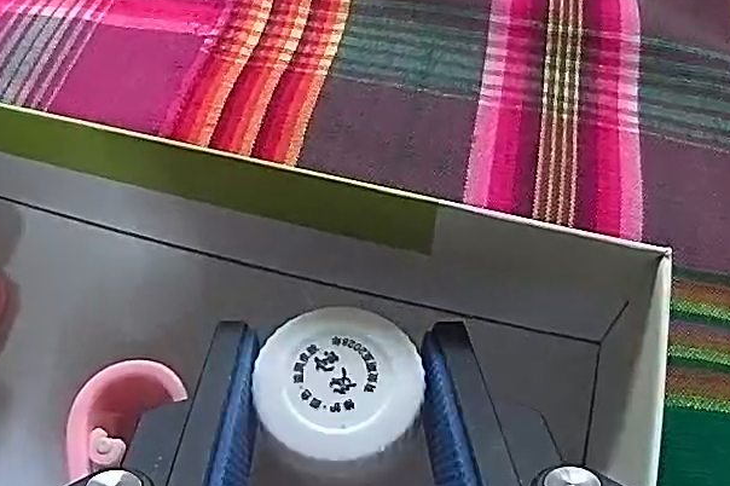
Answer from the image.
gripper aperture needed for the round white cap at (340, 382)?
2.6 cm.
